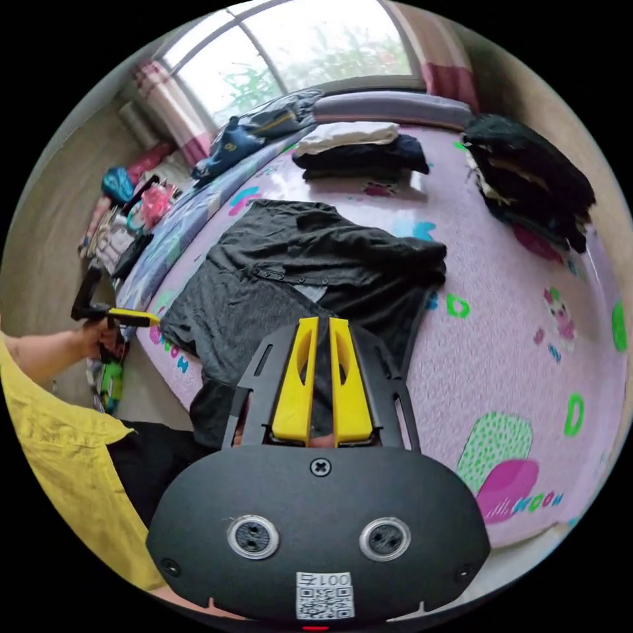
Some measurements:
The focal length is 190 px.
> When you look at this picture and think about how far things are from the camera, which would you say is nearer, the spot at column 421, row 206 or the spot at column 346, row 311?
Looks like the spot at column 346, row 311.
> How far into the scene is the spot at column 281, row 188, counting from the camera, in centimeters?
52.6 centimetres.
> Say the depth of the spot at column 287, row 343. Measure in centimeters.
I'd say 9.5 centimetres.
> Checking: how far is the spot at column 293, row 269 from my camera right now, in centimeters?
I'd say 34.7 centimetres.
> What's the camera depth reading for the spot at column 327, row 289, in centimeters?
30.8 centimetres, roughly.
